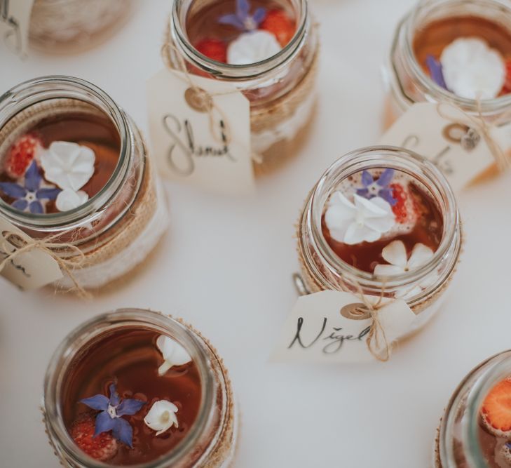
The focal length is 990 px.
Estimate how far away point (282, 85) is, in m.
0.499
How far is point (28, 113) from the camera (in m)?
0.501
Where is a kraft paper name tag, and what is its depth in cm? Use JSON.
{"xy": [338, 328], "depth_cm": 47.0}
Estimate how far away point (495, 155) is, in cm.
51.4
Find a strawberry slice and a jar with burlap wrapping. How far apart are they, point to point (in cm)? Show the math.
Strawberry slice: pixel (90, 443), depth ≈ 45.5 cm
Jar with burlap wrapping: pixel (376, 243), depth ≈ 48.3 cm
Difference across the image ≈ 16.2 cm
Depth difference = 48.3 - 45.5 = 2.8 cm
Distance = sqrt(difference across the image^2 + depth difference^2) = sqrt(16.2^2 + 2.8^2) = 16.4 cm
